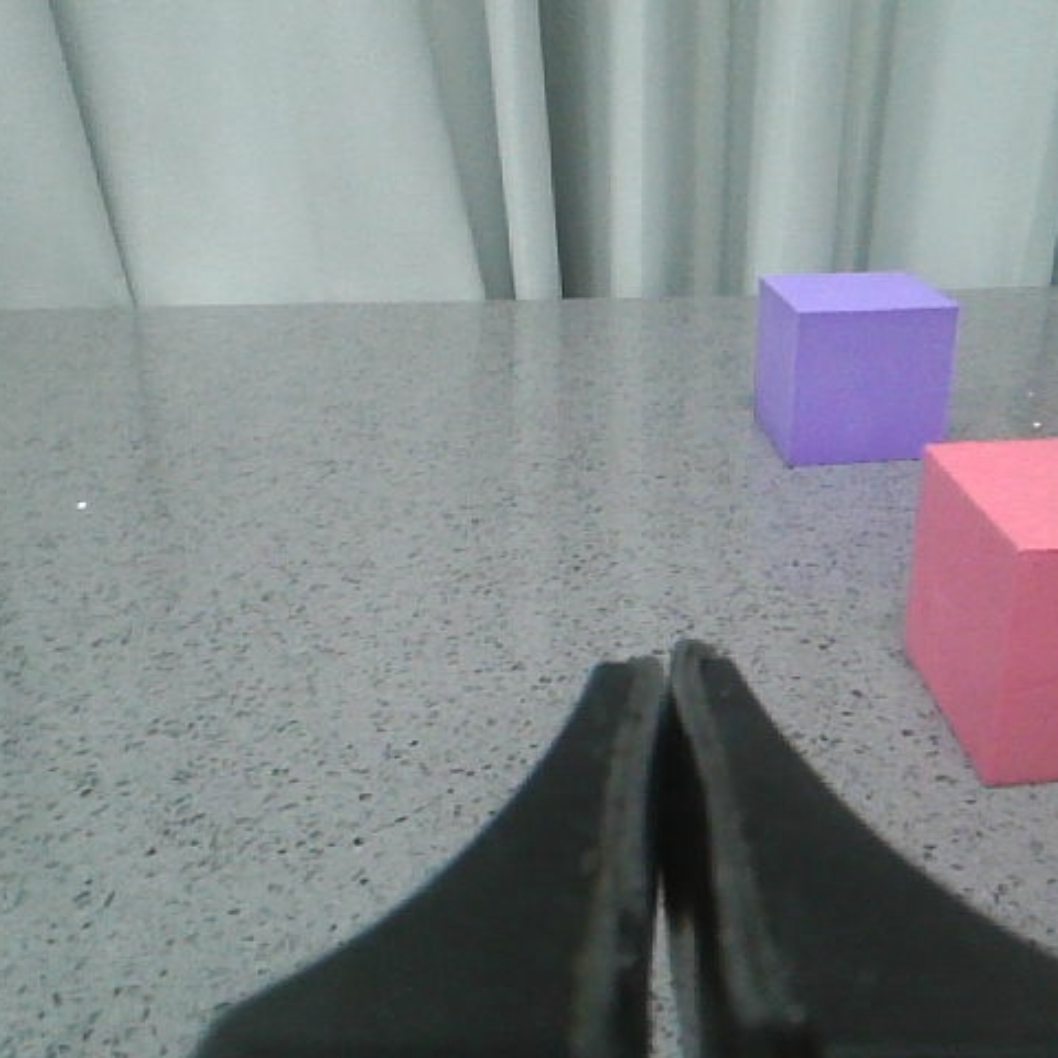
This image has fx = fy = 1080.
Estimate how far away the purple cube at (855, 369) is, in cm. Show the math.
Physical size ≈ 7.7 cm
Endpoints: (757, 369), (951, 369)
Size in pixels = 951 − 757 = 194 px
Distance from the camera = focal length × physical size / size in pixels = 1080 × 7.7 / 194 = 42.9 cm
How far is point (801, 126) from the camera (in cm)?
62.5
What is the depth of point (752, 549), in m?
0.343
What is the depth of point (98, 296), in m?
0.611
